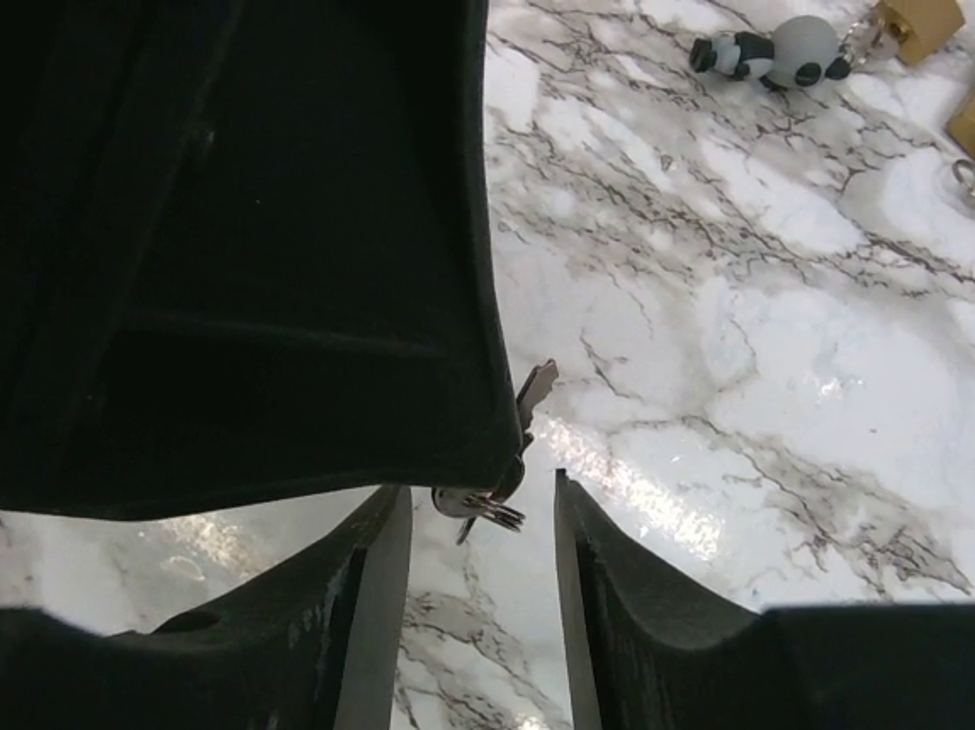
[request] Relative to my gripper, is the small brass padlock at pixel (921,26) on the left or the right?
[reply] Should be right.
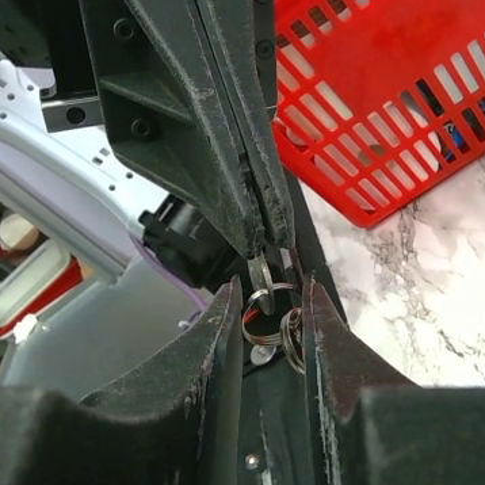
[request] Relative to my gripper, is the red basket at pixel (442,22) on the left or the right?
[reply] Should be right.
